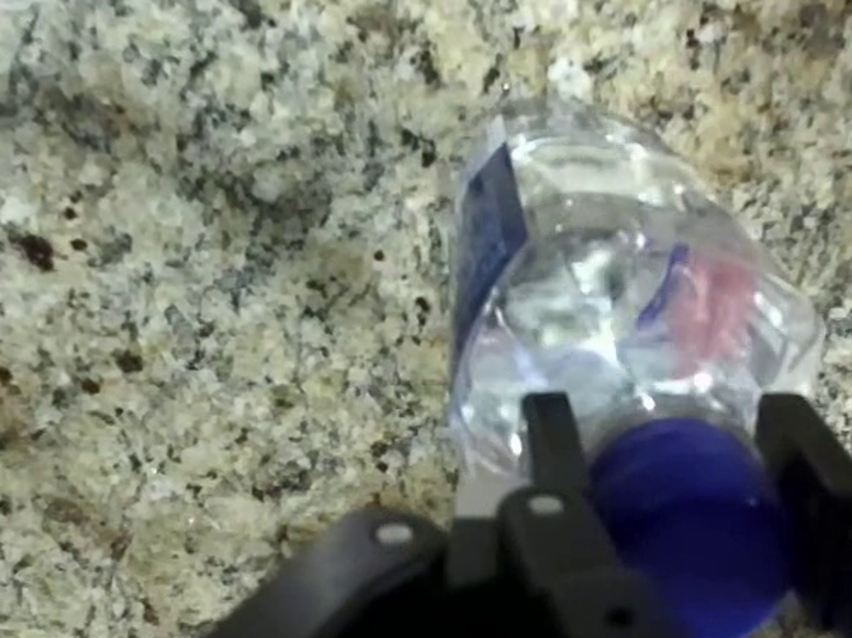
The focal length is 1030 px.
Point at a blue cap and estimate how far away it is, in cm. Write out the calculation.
Pixel: (689, 512)
Edge pixels: (645, 425), (754, 630)
Span in the image = √((754 − 645)² + (630 − 425)²) = 232 px
Physical span ≈ 3.3 cm
Depth = focal length × physical span / span in the image = 1030 × 3.3 / 232 = 14.7 cm
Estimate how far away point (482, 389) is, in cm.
18.3
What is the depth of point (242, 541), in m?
0.346
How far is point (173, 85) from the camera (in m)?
0.284
